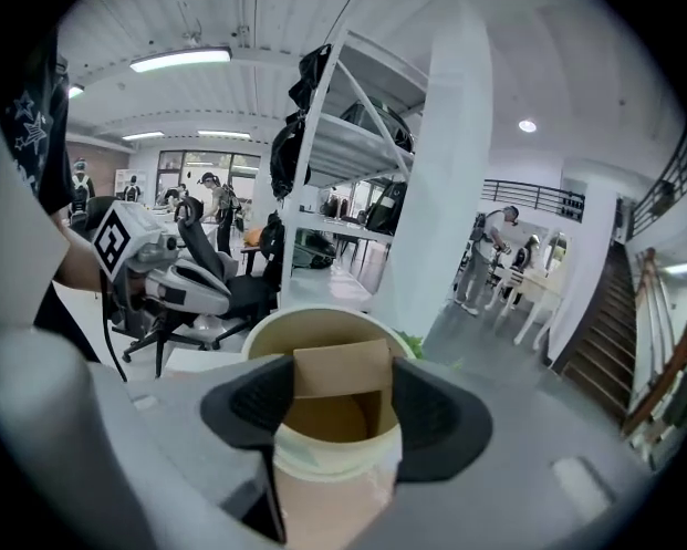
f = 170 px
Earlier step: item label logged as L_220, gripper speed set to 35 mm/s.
> Let me know whether the surface at (269,402) is farther from the camera than 20 centimeters.
no
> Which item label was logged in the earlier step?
The item label logged was L_220.
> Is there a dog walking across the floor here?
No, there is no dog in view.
> Which of these two is further from the camera: the block at (342,371), the surface at (458,294)?
the surface at (458,294)
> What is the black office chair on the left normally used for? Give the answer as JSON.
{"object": "office chair", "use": "sitting at a desk"}
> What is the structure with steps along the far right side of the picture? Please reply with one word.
Staircase
> Measure the straight-line distance from the block at (342,371) to the surface at (316,273). Measure in centimetres.
roughly 117.1 centimeters
> Is the surface at (353,135) farther from the camera than the surface at (343,179)?
no
